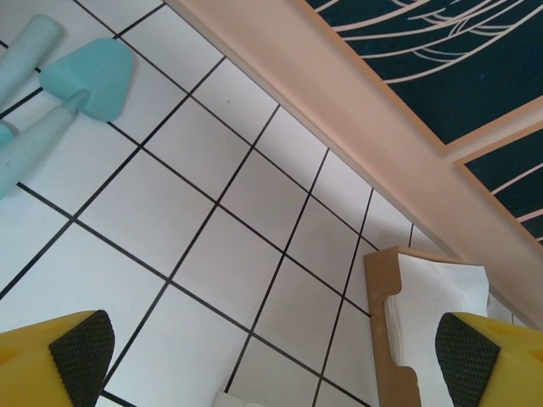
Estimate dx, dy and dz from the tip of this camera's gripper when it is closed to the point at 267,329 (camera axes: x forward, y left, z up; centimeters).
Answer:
(25.9, 0.4, -9.7)

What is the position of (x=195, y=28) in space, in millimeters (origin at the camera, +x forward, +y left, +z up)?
(453, 101, 241)

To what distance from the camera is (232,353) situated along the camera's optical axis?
32.5 centimetres

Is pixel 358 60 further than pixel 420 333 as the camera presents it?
Yes

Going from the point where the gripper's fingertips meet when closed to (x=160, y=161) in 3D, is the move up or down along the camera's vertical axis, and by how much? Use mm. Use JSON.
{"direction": "up", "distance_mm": 81}

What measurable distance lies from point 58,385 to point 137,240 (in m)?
0.252

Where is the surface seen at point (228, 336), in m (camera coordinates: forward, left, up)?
(0.328, 0.040, -0.128)

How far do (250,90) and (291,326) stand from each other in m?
0.314

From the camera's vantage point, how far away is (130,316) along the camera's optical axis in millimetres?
287

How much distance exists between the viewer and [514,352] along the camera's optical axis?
0.225ft

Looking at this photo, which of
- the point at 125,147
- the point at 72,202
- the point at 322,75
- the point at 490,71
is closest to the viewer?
the point at 72,202

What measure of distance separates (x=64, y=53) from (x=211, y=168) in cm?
18.7

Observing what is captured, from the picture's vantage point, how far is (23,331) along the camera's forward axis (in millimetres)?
78

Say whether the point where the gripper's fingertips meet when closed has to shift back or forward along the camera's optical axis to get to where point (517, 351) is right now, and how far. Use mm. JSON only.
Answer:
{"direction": "back", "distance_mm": 25}

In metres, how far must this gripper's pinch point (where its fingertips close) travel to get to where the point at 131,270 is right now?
0.244

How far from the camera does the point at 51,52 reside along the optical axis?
32.8cm

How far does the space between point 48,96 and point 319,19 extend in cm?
32.0

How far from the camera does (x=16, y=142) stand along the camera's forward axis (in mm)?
263

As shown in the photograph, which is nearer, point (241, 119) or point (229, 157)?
point (229, 157)

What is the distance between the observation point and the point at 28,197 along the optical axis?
0.277 meters

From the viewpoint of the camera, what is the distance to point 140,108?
36.3cm

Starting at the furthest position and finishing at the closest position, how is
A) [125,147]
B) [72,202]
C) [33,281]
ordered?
[125,147] → [72,202] → [33,281]

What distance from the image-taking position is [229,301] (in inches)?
13.42

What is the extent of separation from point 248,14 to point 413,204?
1.320ft

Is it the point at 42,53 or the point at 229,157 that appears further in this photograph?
the point at 229,157

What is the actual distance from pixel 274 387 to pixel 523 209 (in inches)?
18.16

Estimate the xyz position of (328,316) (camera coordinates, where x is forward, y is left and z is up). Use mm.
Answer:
(402, -71, -134)
